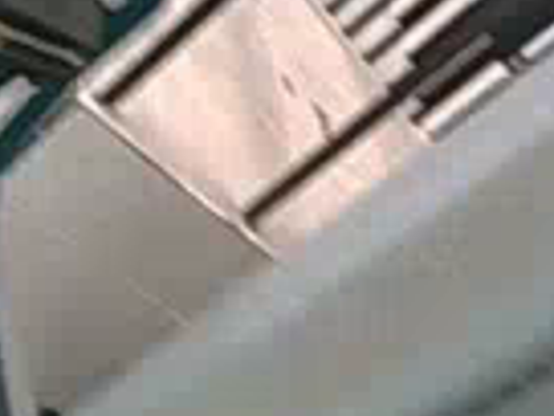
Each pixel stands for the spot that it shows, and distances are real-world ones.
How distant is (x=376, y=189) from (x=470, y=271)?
47mm

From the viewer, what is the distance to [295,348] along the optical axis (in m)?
0.336

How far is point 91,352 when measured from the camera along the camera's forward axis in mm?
1283

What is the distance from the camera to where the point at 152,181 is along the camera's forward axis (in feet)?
3.764

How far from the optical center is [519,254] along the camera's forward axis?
0.320 metres

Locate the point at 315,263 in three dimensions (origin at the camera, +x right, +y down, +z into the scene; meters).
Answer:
(0.014, 0.021, 0.335)

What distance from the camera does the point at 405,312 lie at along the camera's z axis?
1.083 ft

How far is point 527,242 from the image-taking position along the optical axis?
31.7cm

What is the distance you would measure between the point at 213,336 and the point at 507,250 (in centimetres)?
11.7

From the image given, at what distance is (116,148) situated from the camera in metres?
1.115

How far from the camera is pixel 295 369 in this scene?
34.2cm

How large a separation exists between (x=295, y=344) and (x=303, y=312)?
1.6 cm

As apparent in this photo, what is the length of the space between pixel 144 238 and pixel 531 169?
93.1 centimetres

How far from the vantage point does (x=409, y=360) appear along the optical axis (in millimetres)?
345

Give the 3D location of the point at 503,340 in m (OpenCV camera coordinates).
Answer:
(0.087, 0.051, 0.343)

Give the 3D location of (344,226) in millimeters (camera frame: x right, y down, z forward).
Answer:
(25, 7, 338)

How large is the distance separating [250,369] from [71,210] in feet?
2.809
